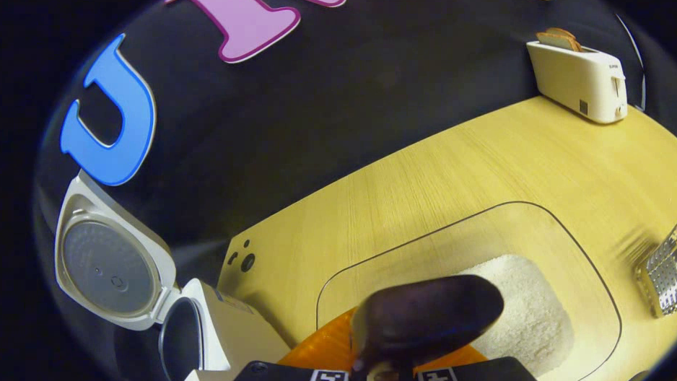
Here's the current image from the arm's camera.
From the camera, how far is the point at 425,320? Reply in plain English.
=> Roughly 5.6 centimeters.
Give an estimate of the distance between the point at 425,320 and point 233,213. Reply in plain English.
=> Somewhere around 52.1 centimeters.
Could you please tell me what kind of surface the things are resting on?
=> They are resting on a light, yellowish wood-look tabletop.
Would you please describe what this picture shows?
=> A wide-angle view from a gripper shows a wood-look tabletop with a pile of pale granular material in an outlined area, a white toaster, a white appliance with its round lid open, a shiny metal object at the right edge, and large colourful letters on a dark background.
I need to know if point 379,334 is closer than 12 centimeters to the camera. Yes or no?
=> yes
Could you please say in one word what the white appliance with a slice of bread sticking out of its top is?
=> Toaster
